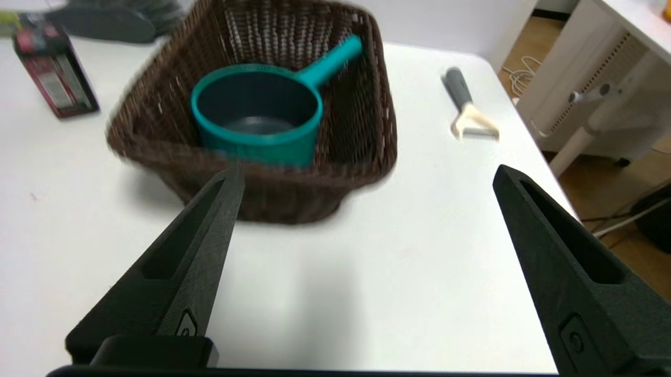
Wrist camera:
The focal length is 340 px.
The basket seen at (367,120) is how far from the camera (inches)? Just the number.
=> 12.2
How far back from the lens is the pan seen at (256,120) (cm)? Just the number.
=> 37.4
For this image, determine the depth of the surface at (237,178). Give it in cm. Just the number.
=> 12.2
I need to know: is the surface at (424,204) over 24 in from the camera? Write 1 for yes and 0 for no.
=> 0
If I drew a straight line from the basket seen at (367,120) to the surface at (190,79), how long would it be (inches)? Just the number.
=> 6.9
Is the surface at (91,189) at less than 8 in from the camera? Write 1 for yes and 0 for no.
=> 0
